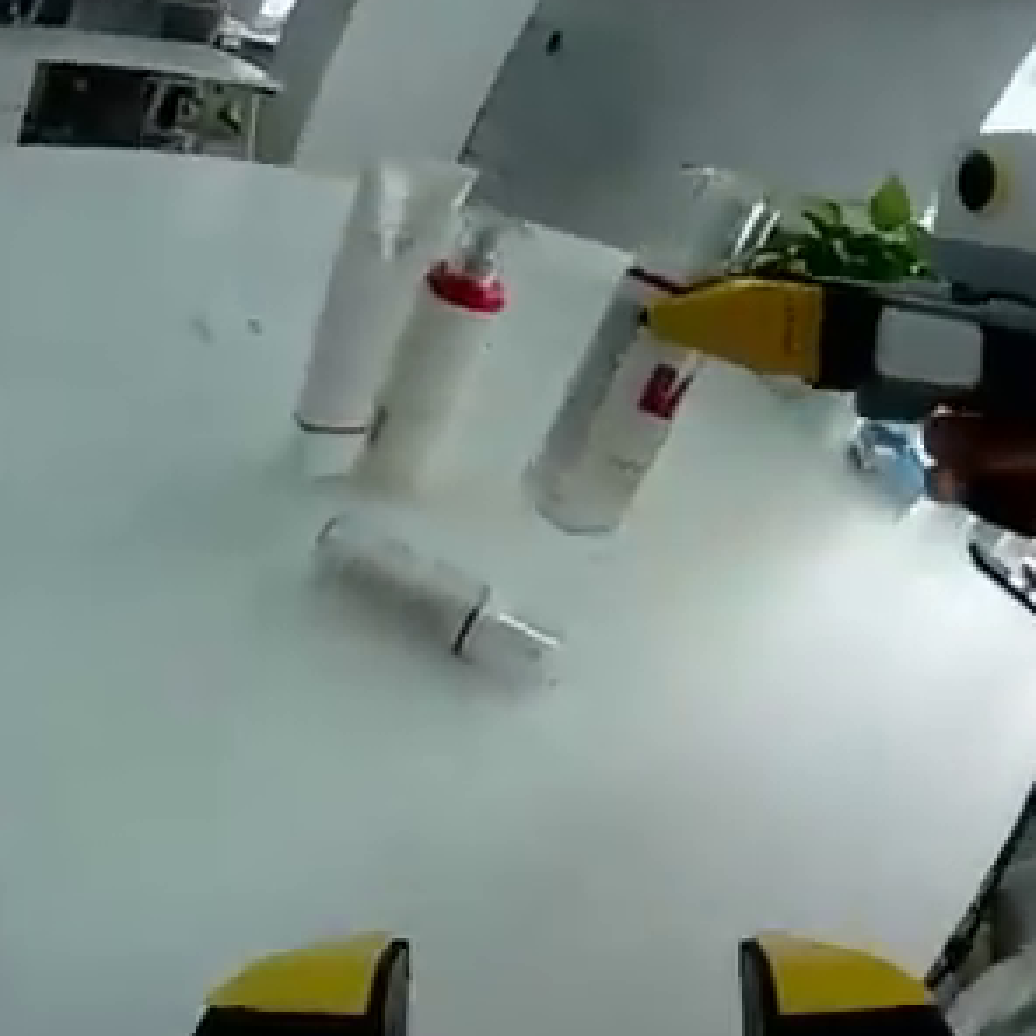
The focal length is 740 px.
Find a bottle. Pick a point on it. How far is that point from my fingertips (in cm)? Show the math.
Where the fingertips would meet: pixel (550, 888), depth ≈ 12.4 cm
Bottle: pixel (607, 435), depth ≈ 21.6 cm
Ahead = object depth − fingertip depth = 21.6 − 12.4 = 9.2 cm
Right of the fingertips ≈ 1.5 cm
Down from the fingertips ≈ -10.0 cm
Total distance = √(ahead² + right² + down²) = √(9.2² + 1.5² + (-10.0)²) = 13.7 cm
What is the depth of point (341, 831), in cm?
24.9
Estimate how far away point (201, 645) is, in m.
0.277
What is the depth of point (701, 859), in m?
0.314
